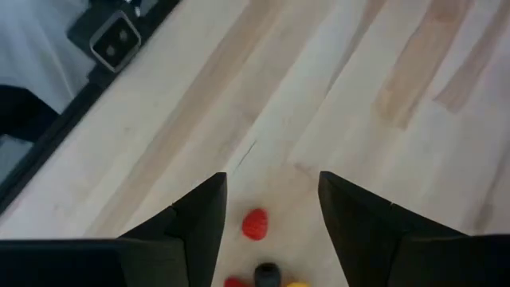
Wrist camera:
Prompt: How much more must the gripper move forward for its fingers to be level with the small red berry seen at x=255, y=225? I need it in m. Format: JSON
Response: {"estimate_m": 0.095}

